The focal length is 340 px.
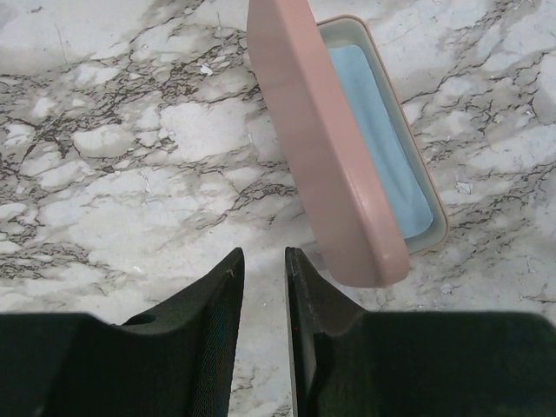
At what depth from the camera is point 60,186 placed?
220mm

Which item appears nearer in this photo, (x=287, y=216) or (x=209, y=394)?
(x=209, y=394)

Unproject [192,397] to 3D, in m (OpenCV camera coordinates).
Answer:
(-0.017, 0.036, 0.065)

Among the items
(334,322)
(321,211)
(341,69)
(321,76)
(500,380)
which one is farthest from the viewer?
(341,69)

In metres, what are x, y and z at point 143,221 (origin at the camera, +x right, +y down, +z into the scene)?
(-0.088, 0.005, 0.219)

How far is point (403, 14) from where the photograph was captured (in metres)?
0.24

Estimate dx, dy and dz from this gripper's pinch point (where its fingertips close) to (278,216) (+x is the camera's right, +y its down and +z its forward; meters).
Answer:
(0.005, -0.016, 0.072)

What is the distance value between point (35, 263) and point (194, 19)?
0.20 metres

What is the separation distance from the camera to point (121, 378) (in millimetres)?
41

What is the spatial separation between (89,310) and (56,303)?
0.02m

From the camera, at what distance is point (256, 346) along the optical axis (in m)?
0.21

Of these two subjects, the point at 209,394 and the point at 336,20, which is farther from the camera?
the point at 336,20

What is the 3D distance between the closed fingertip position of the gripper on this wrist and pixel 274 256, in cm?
6.9

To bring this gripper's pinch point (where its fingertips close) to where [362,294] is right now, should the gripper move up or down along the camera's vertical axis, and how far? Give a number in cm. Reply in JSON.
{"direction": "down", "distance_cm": 3.3}

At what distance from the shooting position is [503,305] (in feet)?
0.71

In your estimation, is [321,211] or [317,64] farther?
[321,211]

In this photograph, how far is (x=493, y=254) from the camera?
0.727 ft

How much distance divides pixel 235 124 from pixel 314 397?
0.634 ft

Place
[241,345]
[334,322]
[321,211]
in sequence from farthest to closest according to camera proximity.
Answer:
1. [241,345]
2. [321,211]
3. [334,322]

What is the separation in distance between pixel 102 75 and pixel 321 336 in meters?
0.25

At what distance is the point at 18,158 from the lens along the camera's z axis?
8.73 inches

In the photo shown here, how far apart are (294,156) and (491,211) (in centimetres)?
14.1

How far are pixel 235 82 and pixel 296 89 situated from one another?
0.301ft

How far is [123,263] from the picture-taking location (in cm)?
21.5

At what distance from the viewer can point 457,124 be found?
0.763 ft

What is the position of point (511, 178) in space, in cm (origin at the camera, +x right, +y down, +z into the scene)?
(15.6, -2.3, 22.8)

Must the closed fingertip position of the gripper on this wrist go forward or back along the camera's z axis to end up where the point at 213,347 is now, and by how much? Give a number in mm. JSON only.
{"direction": "back", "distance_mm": 70}
